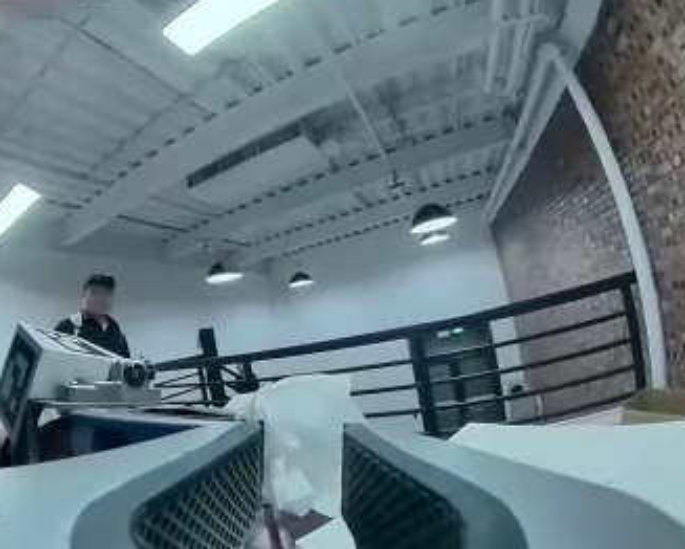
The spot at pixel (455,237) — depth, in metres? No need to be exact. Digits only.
6.04
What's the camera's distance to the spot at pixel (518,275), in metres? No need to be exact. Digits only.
5.15
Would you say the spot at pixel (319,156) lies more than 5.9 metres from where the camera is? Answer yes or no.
No
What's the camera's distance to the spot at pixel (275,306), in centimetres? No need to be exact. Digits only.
653
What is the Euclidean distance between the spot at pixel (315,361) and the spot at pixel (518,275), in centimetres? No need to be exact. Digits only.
408
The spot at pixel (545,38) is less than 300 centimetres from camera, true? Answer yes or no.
Yes
